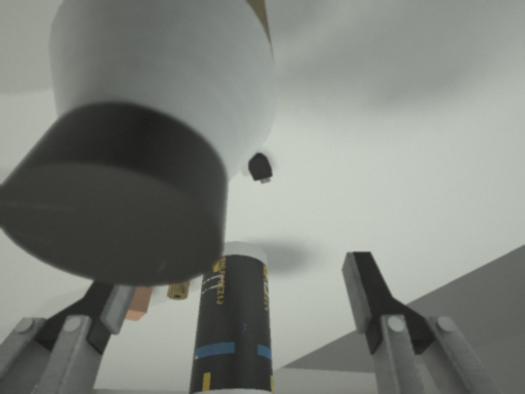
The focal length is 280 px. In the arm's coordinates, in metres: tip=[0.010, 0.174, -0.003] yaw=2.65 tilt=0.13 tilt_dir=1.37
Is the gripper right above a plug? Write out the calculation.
Plug: pixel (260, 168)
Going straight down, the gripper lands at: (243, 126)
Error right in the picture ≈ 0.010 m
Error up in the picture ≈ -0.029 m
Picture right, in the arm's axes = (cos(yaw), sin(yaw)) = (cos(2.65), sin(2.65)) = (-0.882, 0.472)
Picture up, in the arm's axes = (-sin(yaw), cos(yaw)) = (-0.472, -0.882)
Move = error right * picture right + error up * picture up = 0.010 * (-0.882, 0.472) + (-0.029) * (-0.472, -0.882) = (0.005, 0.030) m
New position = tip + move = (0.010, 0.174) + (0.005, 0.030) = (0.015, 0.204) m
Distance to move = sqrt(0.005^2 + 0.030^2) = 0.030 m
Lined up (within 0.02 m)? 0.030 >= 0.02, so no
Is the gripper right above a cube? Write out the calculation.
Cube: pixel (139, 304)
Going straight down, the gripper lands at: (243, 126)
Error right in the picture ≈ -0.136 m
Error up in the picture ≈ -0.221 m
Picture right, in the arm's axes = (cos(yaw), sin(yaw)) = (cos(2.65), sin(2.65)) = (-0.882, 0.472)
Picture up, in the arm's axes = (-sin(yaw), cos(yaw)) = (-0.472, -0.882)
Move = error right * picture right + error up * picture up = -0.136 * (-0.882, 0.472) + (-0.221) * (-0.472, -0.882) = (0.224, 0.131) m
New position = tip + move = (0.010, 0.174) + (0.224, 0.131) = (0.234, 0.305) m
Distance to move = sqrt(0.224^2 + 0.131^2) = 0.259 m
Lined up (within 0.02 m)? 0.259 >= 0.02, so no
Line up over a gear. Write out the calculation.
Gear: pixel (178, 290)
Going straight down, the gripper lands at: (243, 126)
Error right in the picture ≈ -0.087 m
Error up in the picture ≈ -0.203 m
Picture right, in the arm's axes = (cos(yaw), sin(yaw)) = (cos(2.65), sin(2.65)) = (-0.882, 0.472)
Picture up, in the arm's axes = (-sin(yaw), cos(yaw)) = (-0.472, -0.882)
Move = error right * picture right + error up * picture up = -0.087 * (-0.882, 0.472) + (-0.203) * (-0.472, -0.882) = (0.173, 0.138) m
New position = tip + move = (0.010, 0.174) + (0.173, 0.138) = (0.183, 0.312) m
Distance to move = sqrt(0.173^2 + 0.138^2) = 0.221 m
Lined up before the move (within 0.02 m)? 0.221 >= 0.02, so no
